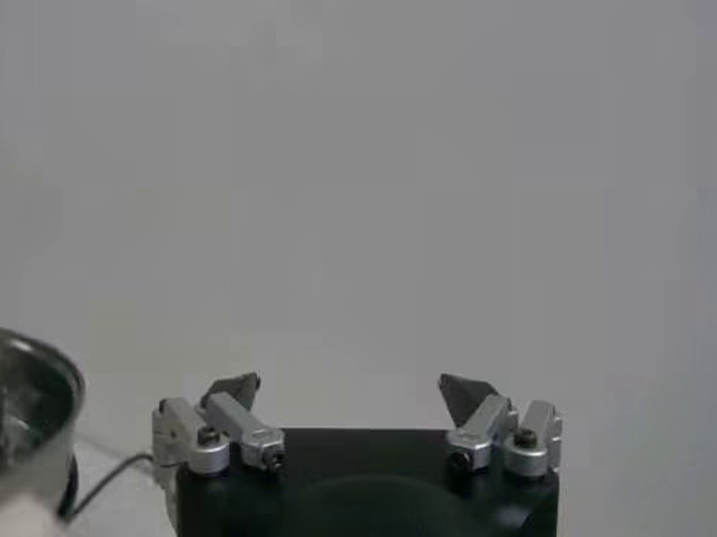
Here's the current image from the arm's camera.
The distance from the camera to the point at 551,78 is 40 centimeters.
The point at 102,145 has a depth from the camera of 56 centimeters.
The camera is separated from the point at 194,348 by 54 centimeters.
